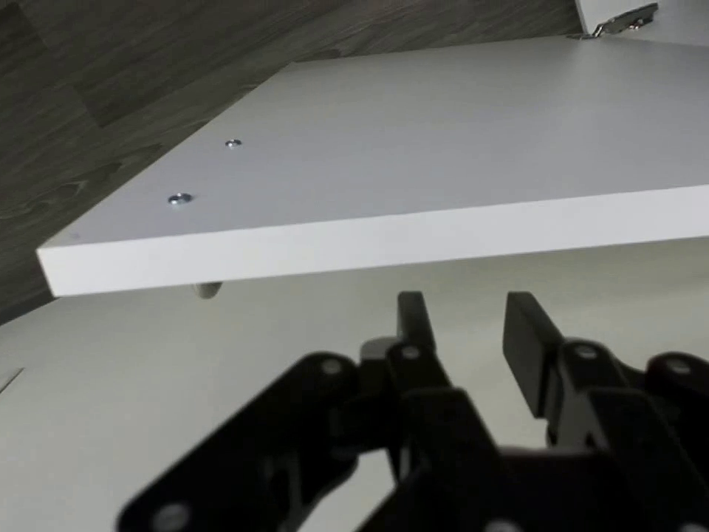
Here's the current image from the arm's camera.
Q: Estimate the distance that separates the spot at (7, 41) and the point at (148, 383). (in m) Reply in plain English.
A: ~0.792 meters
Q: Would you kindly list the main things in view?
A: White door-like panel, metal screws, metal hinge, pale surface, dark wood-look floor, black gripper
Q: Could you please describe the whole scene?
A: A black two-fingered gripper reaches in from the bottom of the photo towards the edge of a white panel that looks like a cabinet door. The panel has two metal screws near one end and a metal hinge at the upper right. A pale surface lies behind the gripper, and a dark grey wood-look floor shows at the upper left.
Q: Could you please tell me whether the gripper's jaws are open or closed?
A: Open
